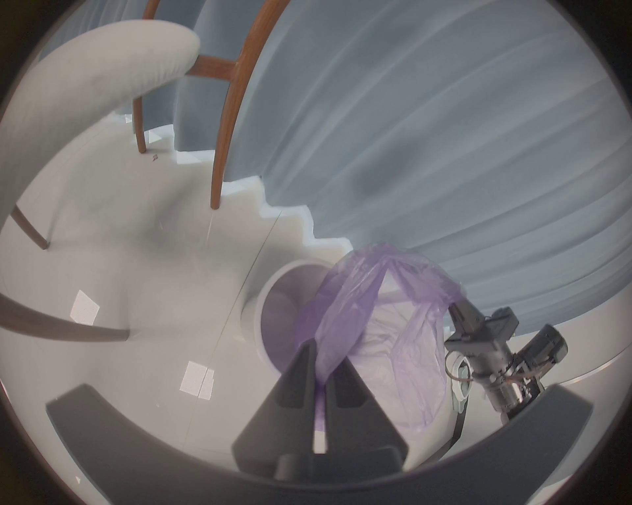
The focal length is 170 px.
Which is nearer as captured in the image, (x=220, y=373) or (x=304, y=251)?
(x=220, y=373)

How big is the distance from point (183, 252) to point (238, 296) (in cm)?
18.9

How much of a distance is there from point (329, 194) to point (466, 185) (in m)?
0.415

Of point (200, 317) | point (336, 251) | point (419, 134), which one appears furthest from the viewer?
point (336, 251)

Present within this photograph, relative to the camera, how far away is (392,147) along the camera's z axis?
0.351 m

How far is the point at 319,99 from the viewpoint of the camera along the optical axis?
0.979 feet

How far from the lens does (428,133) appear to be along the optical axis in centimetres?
28.3

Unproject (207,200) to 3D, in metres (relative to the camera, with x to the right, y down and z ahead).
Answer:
(-0.332, -0.162, 0.452)

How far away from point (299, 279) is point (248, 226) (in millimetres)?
263

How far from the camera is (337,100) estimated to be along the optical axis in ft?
0.852

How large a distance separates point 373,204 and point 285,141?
0.294m

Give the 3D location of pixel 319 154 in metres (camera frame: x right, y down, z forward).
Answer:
(0.007, -0.231, 0.361)

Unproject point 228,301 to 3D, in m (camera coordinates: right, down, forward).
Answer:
(-0.230, 0.126, 0.410)

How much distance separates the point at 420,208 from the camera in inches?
18.40

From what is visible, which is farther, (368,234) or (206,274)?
(368,234)

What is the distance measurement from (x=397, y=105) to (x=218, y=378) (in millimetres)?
743

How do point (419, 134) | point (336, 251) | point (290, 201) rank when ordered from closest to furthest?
point (419, 134) → point (290, 201) → point (336, 251)

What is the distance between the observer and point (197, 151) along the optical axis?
1.437 feet

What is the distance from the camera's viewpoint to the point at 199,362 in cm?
31.4

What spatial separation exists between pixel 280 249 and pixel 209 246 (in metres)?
0.221

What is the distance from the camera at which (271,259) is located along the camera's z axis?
20.49 inches

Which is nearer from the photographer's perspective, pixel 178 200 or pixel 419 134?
pixel 419 134

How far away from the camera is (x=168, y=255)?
34.9 centimetres
